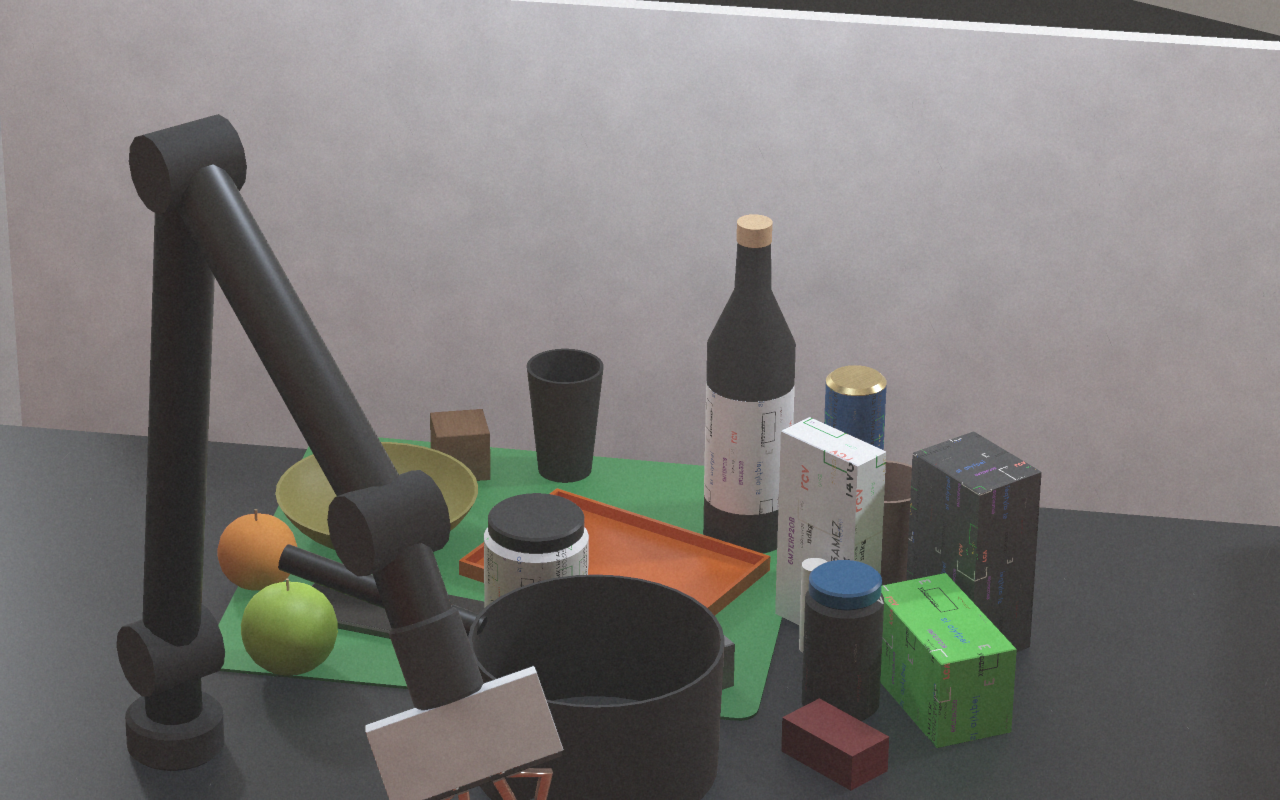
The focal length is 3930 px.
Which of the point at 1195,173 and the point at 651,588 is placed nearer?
the point at 651,588

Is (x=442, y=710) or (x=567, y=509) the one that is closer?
(x=442, y=710)

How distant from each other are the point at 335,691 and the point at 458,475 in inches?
12.44

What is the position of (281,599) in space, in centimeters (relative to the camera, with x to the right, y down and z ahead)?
(-29.2, 16.2, 319.9)

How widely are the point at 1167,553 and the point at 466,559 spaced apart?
0.611 m

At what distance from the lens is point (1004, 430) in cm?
382.0

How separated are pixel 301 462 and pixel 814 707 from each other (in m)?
0.578

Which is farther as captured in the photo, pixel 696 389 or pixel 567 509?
pixel 696 389

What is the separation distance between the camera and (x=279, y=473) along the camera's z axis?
11.619ft

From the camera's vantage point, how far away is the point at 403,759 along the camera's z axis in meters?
2.729

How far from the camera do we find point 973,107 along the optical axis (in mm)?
3670

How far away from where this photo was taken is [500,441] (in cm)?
390.8

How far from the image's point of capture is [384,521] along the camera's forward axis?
8.873ft

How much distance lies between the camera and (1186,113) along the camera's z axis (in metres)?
3.641

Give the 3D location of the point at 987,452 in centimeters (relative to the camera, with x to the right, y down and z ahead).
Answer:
(28.6, 4.3, 323.7)

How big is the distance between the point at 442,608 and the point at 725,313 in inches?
26.88

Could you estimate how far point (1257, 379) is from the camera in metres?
3.756
